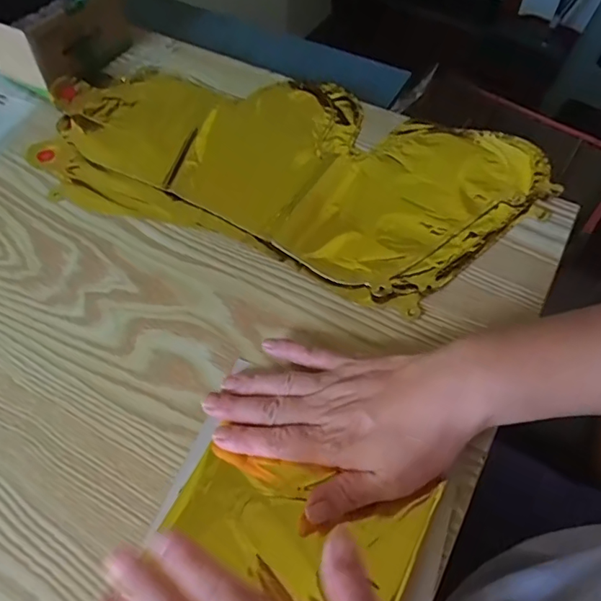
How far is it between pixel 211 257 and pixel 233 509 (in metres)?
0.200

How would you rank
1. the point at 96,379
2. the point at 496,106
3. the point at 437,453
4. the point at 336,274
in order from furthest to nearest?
the point at 496,106 > the point at 336,274 > the point at 96,379 > the point at 437,453

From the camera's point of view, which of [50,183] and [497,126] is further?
[497,126]

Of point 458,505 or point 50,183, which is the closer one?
point 458,505

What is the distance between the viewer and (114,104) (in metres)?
0.526

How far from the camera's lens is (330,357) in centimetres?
34.5

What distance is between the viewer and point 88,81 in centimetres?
54.4

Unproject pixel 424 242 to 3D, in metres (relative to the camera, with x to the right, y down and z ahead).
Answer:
(0.100, -0.047, 0.423)

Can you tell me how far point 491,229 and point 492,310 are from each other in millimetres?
83

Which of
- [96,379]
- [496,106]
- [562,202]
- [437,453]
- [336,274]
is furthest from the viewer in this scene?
[496,106]

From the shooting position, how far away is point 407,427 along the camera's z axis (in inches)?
11.58

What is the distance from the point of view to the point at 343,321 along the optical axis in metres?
0.391

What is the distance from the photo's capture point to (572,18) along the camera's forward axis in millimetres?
1981

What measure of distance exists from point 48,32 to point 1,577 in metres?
0.473

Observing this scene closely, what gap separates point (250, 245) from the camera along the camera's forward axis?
0.433 m

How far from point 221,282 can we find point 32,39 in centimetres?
31.9

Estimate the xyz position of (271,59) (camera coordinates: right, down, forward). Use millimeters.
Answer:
(-38, -316, 683)

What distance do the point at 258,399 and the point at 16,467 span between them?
16.1cm

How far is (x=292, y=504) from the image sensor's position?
31.3 cm

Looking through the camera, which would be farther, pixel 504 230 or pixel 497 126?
pixel 497 126

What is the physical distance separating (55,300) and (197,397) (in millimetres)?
146

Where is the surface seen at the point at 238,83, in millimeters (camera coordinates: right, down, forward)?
(-66, -232, 556)

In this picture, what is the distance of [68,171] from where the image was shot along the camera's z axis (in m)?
0.487
